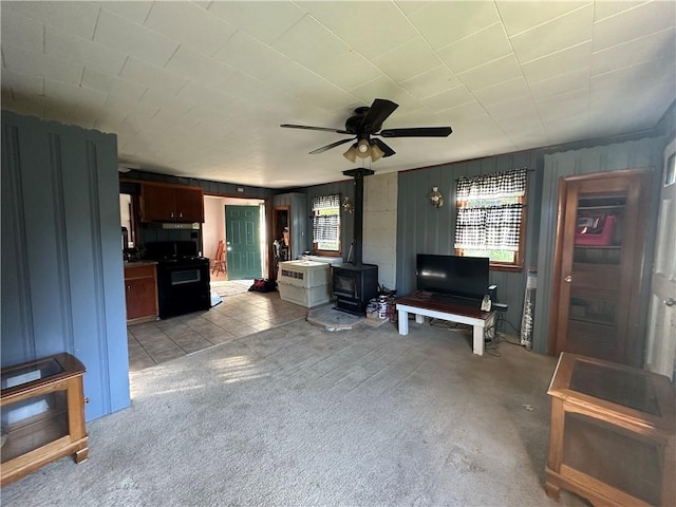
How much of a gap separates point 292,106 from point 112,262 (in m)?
1.86

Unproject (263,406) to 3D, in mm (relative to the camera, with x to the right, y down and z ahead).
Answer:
(-594, 1217, 2201)

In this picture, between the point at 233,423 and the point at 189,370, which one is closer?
the point at 233,423

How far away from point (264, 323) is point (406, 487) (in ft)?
9.84

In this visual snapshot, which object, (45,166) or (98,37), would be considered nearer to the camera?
(98,37)

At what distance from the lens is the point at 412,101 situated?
84.5 inches

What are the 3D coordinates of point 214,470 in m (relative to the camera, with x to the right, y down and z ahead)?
(-0.72, 1.26, 1.61)

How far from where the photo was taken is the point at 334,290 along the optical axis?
4.71 metres

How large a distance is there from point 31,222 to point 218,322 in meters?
2.67

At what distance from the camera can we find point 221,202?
8484mm

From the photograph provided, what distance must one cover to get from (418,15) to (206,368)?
10.6 feet

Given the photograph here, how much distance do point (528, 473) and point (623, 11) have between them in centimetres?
241

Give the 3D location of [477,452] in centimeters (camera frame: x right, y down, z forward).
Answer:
(89, 126, 175)

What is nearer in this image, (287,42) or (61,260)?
(287,42)

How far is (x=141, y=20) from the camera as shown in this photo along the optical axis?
1291 mm

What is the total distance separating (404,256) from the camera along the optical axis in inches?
184

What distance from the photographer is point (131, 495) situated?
4.77ft

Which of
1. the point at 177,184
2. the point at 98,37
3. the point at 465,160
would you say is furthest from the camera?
the point at 177,184

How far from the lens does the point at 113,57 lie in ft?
5.18

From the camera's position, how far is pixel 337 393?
237 cm

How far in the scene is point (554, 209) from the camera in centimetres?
301

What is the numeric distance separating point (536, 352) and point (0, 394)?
441 cm

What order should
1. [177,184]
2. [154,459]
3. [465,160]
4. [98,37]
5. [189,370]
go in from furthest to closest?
1. [177,184]
2. [465,160]
3. [189,370]
4. [154,459]
5. [98,37]
